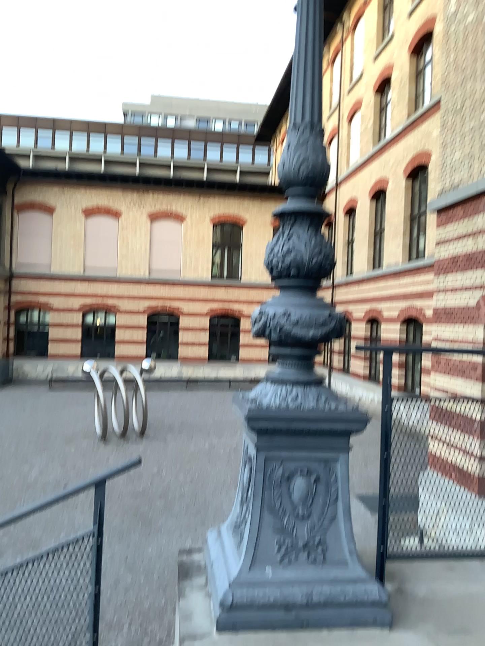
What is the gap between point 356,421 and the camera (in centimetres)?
201

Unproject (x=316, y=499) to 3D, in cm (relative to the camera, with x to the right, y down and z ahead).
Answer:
(28, 69, 201)

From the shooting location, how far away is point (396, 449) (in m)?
2.25

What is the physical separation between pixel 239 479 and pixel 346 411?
548mm

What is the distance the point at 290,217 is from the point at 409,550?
1.49 meters

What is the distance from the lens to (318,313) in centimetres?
202

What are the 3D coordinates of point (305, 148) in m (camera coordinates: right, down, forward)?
(0.26, -0.67, 2.15)

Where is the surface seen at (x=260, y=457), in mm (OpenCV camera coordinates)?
(71, 536, 2041)

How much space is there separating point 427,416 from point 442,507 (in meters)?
0.39

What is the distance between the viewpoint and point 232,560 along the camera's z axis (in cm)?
199

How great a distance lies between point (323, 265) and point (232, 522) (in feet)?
3.58

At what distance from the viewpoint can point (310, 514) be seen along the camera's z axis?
6.56ft

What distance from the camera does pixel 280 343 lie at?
2072 mm

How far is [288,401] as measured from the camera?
1970mm

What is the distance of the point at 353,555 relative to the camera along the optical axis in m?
2.27

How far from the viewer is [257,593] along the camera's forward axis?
1866 mm
